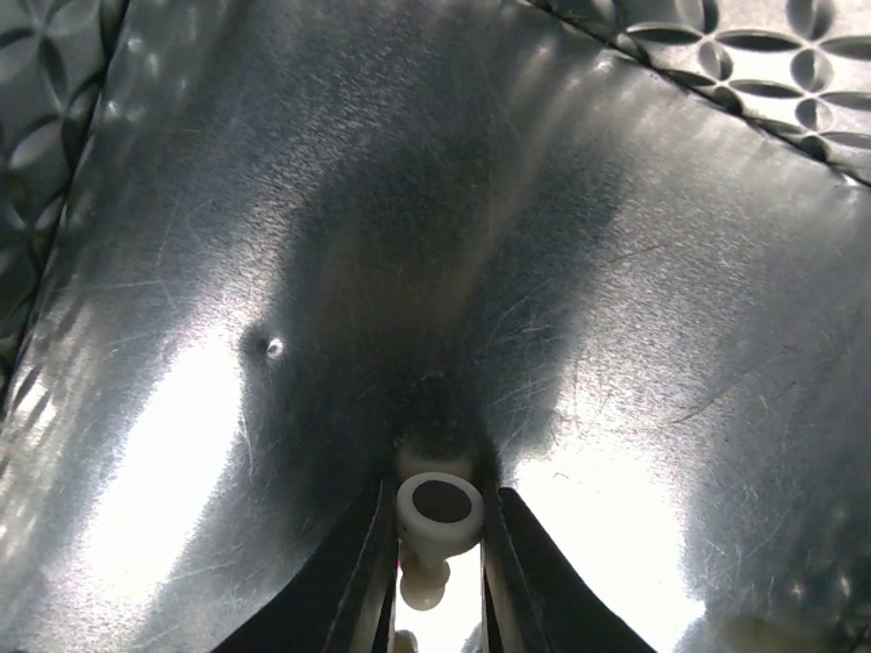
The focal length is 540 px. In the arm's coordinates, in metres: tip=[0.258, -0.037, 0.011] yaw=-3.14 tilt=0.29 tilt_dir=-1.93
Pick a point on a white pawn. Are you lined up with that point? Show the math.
White pawn: pixel (440, 506)
Going straight down, the gripper lands at: (441, 513)
Offset right in the picture ≈ -0.001 m
Offset up in the picture ≈ 0.006 m
Picture right, in the arm's axes = (cos(yaw), sin(yaw)) = (cos(-3.14), sin(-3.14)) = (-1.000, -0.002)
Picture up, in the arm's axes = (-sin(yaw), cos(yaw)) = (0.002, -1.000)
Move = offset right * picture right + offset up * picture up = -0.001 * (-1.000, -0.002) + 0.006 * (0.002, -1.000) = (0.001, -0.006) m
Target = tip + move = (0.258, -0.037) + (0.001, -0.006) = (0.259, -0.043) m
Distance to move = sqrt(0.001^2 + (-0.006)^2) = 0.006 m
Lined up (within 0.02 m)? 0.006 < 0.02, so yes
